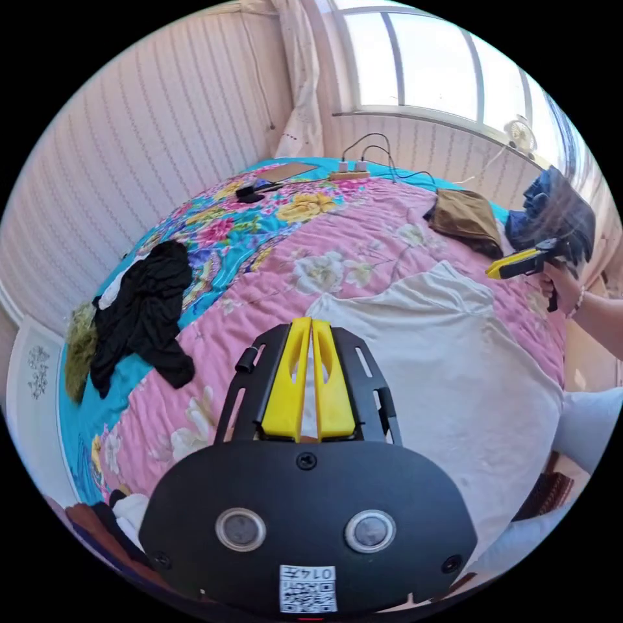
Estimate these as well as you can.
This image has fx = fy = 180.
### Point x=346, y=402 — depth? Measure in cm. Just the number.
7.0

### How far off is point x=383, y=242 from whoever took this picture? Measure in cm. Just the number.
44.6

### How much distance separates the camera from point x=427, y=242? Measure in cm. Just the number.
43.5

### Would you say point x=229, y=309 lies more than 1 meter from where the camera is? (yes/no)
no

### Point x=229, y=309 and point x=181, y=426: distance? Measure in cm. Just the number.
28.4

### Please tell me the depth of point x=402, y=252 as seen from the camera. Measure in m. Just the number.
0.418

